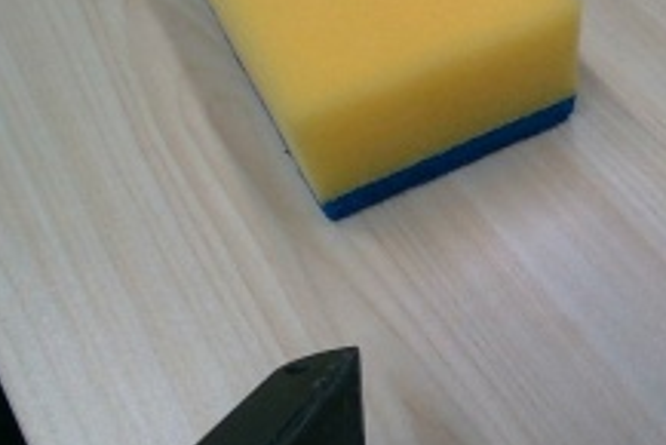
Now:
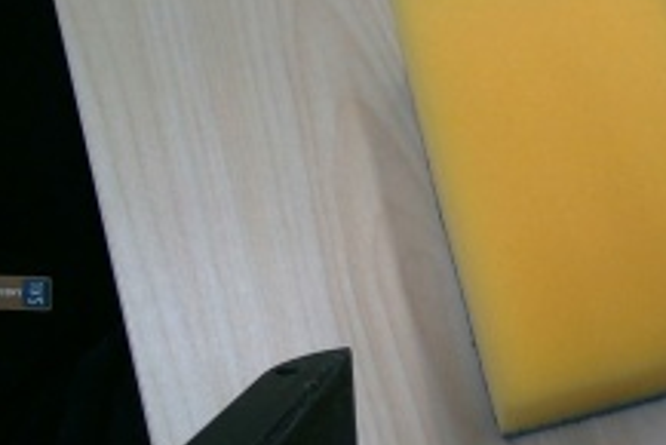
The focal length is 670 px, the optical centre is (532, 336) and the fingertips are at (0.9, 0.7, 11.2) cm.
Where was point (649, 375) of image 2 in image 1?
[440, 81]
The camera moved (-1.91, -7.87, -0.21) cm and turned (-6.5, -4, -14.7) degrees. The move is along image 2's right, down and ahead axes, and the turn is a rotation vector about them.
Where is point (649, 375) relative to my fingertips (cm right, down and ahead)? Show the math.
In image 1: (440, 81)
Lens distortion: small
With the camera's turn undone = (440, 81) rotated by (6.5, 4, 14.7) degrees = (564, -18)
Parallax in y = -18 − 375 = -393 px
Pixels from centre = -18 − 336 = -354 px
Depth = (focal length × move down − pixels from centre × move ahead) / parallax = (670 × (-7.87) − (-354) × (-0.21)) / (-393) = (-5272.9 − 74.34) / (-393) = -5347.24 / (-393) = 13.6 cm
Right of the camera = (x − centre x) × depth / focal length = (649 − 532) × 13.6 / 670 = 2.4 cm
Down from the camera = (y − centre y) × depth / focal length = (375 − 336) × 13.6 / 670 = 0.8 cm
From the fingertips = (right, down, depth) − fingertips = (2.4, 0.8, 13.6) − (0.9, 0.7, 11.2) = (1.5, 0.1, 2.4) cm
Would closing now pinch that exact spot? no
